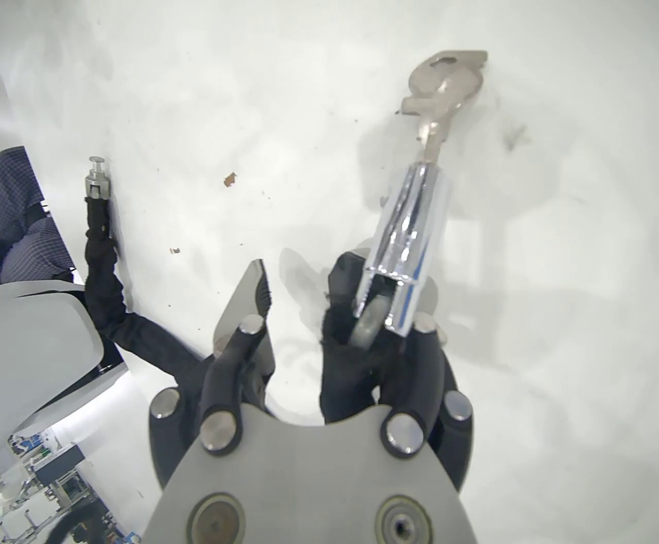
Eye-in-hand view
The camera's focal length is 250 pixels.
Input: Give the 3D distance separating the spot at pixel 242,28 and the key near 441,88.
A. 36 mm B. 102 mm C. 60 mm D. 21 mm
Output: B.
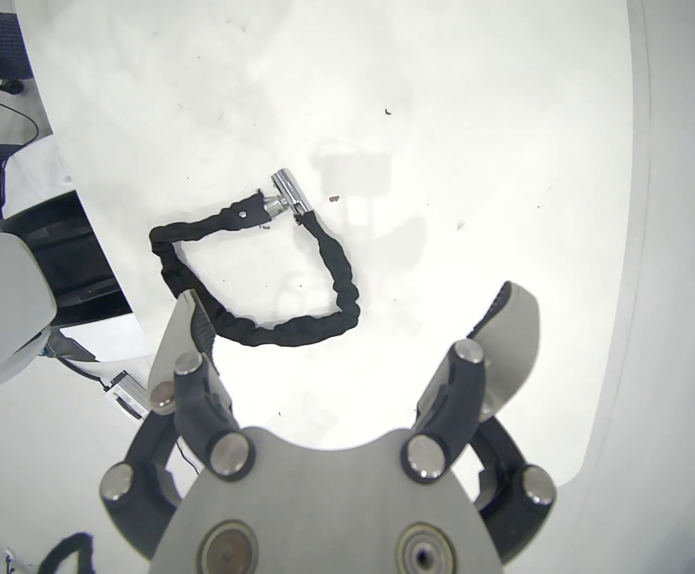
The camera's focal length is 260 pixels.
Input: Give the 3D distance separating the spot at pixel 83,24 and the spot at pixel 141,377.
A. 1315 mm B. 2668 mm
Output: A.
